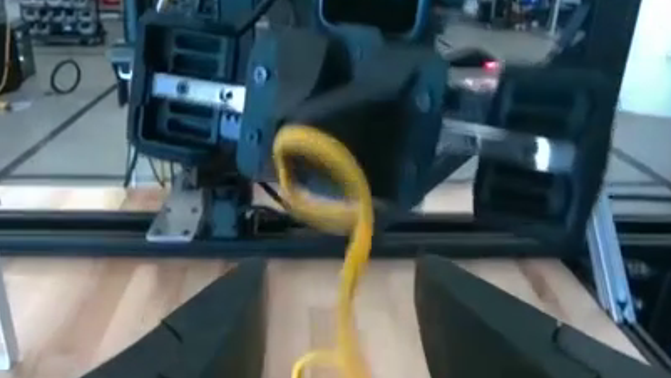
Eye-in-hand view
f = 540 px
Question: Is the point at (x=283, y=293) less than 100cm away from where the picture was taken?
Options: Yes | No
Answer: Yes

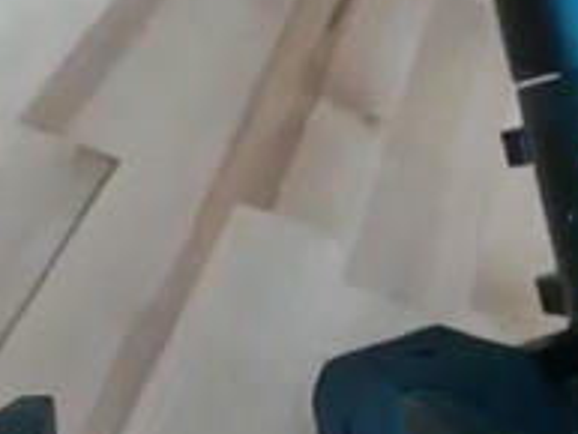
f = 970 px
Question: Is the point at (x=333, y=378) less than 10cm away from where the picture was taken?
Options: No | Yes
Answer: No

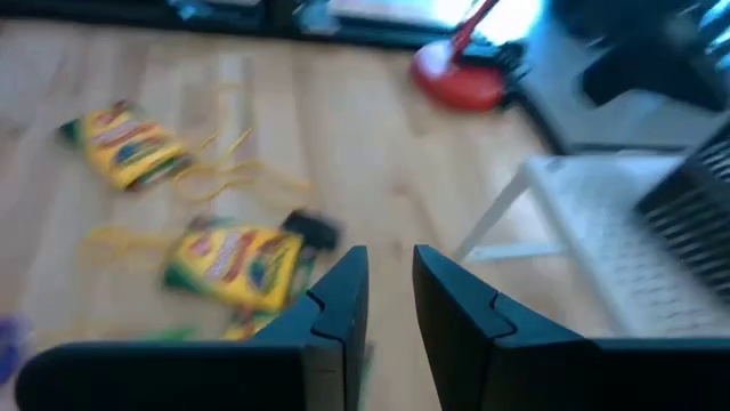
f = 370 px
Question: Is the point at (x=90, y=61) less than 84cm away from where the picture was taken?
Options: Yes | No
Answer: Yes

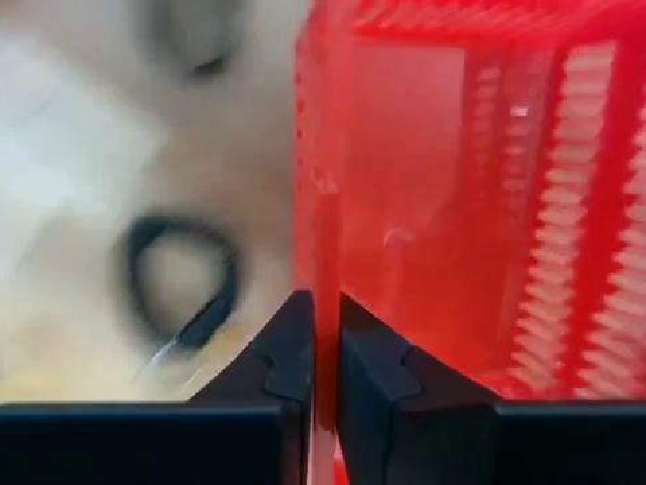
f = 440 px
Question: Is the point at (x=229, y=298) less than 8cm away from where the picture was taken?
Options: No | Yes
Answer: No

